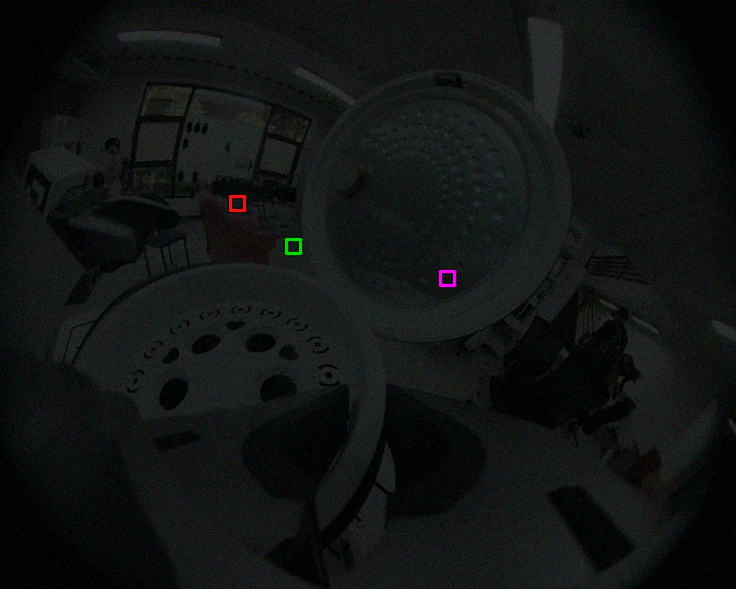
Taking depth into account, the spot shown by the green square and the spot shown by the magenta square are 3.13 metres apart.
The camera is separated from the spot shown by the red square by 2.49 metres.
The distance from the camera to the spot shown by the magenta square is 0.13 metres.
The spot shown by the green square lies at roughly 2.80 metres from the camera.
